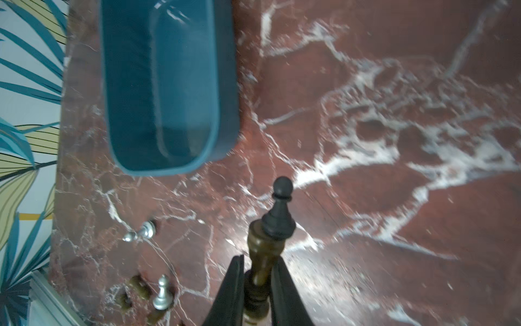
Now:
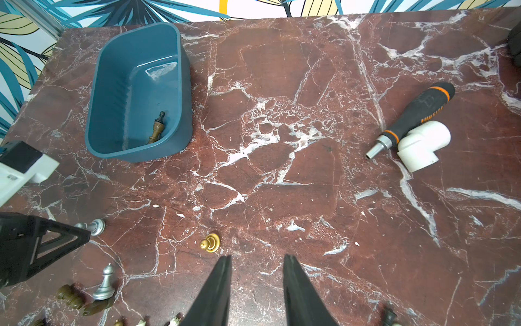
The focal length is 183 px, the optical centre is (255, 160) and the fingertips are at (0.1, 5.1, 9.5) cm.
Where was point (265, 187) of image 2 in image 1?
[356, 239]
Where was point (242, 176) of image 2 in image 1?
[317, 211]
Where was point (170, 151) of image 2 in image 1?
[213, 159]
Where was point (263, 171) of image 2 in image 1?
[354, 211]
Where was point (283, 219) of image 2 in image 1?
[381, 298]
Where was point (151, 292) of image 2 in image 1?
[205, 312]
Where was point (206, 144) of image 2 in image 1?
[260, 147]
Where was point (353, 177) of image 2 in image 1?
out of view
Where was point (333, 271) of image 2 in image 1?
out of view
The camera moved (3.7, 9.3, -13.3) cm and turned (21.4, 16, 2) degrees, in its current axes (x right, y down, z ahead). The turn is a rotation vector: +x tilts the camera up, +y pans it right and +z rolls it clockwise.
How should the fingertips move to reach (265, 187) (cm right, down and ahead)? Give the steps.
Same point in image 1: (356, 239)
Lens distortion: small
Without the rotation = (356, 239) rotated by (-21.4, -16, -2) degrees = (317, 319)
Disparity in y = 319 − 187 = 132 px
Pixels from centre = 319 − 160 = 159 px
Depth = (focal length × move down − pixels from centre × move ahead) ÷ disparity = (183 × 9.3 − 159 × (-13.3)) ÷ 132 = (1701.9 − (-2114.7)) ÷ 132 = 3816.6 ÷ 132 = 28.9 cm
Right of the camera ≈ 1.6 cm
Down from the camera ≈ 3.9 cm
Offset = (right, down, depth) − fingertips = (1.6, 3.9, 28.9) − (0.1, 5.1, 9.5) = (1.5, -1.2, 19.4) cm
If I closed now, would that point be between the fingertips? no
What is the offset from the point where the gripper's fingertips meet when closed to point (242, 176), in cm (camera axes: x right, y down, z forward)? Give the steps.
Same point in image 1: (317, 211)
Lens distortion: small
Without the rotation = (317, 211) rotated by (-21.4, -16, -2) degrees = (273, 290)
Disparity in y = 290 − 176 = 114 px
Pixels from centre = 290 − 160 = 130 px
Depth = (focal length × move down − pixels from centre × move ahead) ÷ disparity = (183 × 9.3 − 130 × (-13.3)) ÷ 114 = (1701.9 − (-1729)) ÷ 114 = 3430.9 ÷ 114 = 30.1 cm
Right of the camera ≈ -2.1 cm
Down from the camera ≈ 2.4 cm
Offset = (right, down, depth) − fingertips = (-2.1, 2.4, 30.1) − (0.1, 5.1, 9.5) = (-2.2, -2.7, 20.6) cm
If I closed now, would that point be between the fingertips? no
